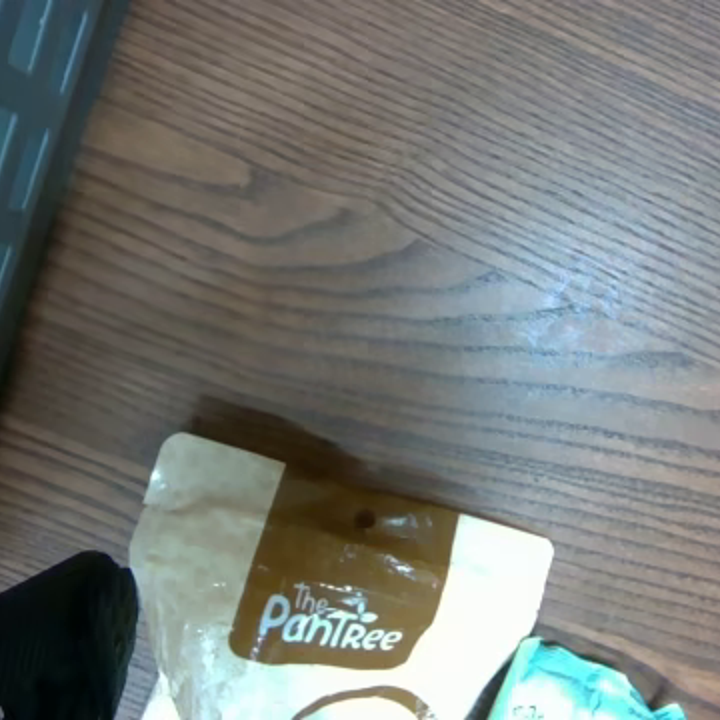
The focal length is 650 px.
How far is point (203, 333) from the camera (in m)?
0.247
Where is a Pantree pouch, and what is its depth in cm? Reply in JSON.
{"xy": [341, 599], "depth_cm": 22.8}
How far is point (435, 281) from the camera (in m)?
0.251
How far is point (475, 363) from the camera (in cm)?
25.5
